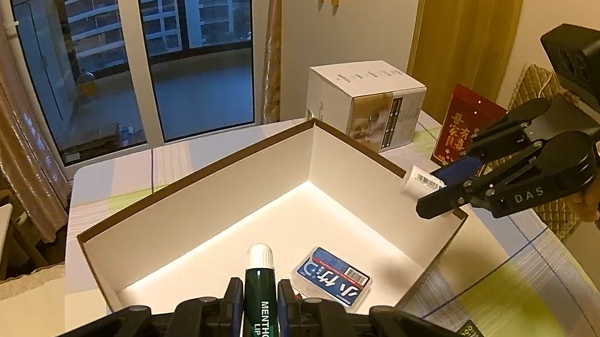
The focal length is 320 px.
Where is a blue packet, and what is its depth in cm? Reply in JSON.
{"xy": [331, 278], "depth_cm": 35.2}
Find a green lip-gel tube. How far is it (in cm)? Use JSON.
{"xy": [262, 321], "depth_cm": 12.1}
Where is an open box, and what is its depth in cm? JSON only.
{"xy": [227, 188], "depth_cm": 39.3}
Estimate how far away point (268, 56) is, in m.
1.334
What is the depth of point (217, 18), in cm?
145.2
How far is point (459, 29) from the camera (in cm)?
60.5
